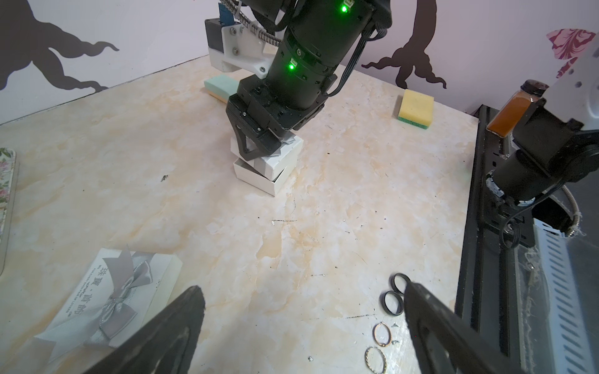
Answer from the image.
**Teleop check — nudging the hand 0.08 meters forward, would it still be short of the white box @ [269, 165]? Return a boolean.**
true

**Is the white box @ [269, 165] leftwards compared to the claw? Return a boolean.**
true

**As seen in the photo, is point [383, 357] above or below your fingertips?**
below

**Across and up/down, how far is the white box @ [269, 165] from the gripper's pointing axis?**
left by 0.043 meters and down by 0.021 meters

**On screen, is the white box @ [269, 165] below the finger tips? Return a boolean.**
false

